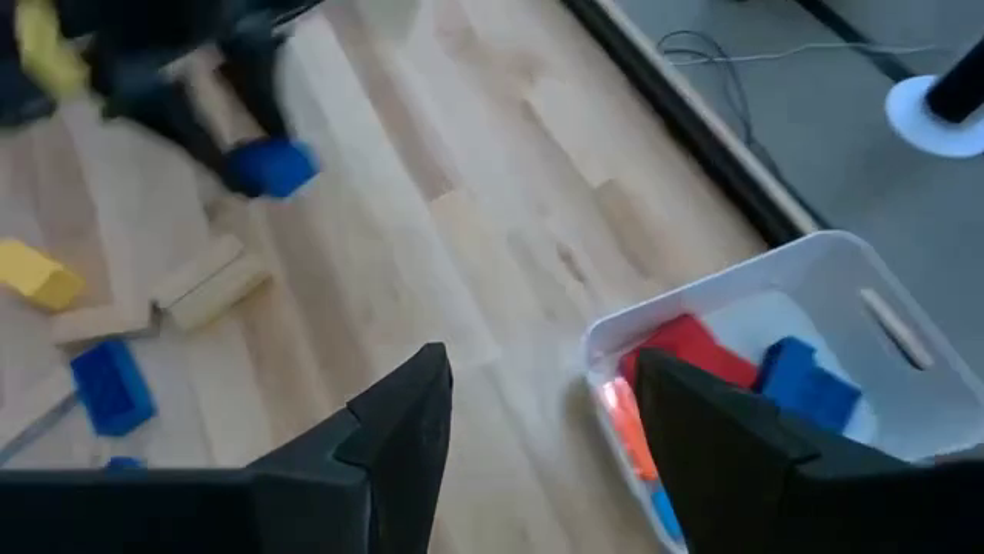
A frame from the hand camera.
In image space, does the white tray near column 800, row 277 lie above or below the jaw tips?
Above.
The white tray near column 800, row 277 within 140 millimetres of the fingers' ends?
Nope.
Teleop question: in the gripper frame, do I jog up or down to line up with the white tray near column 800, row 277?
Down.
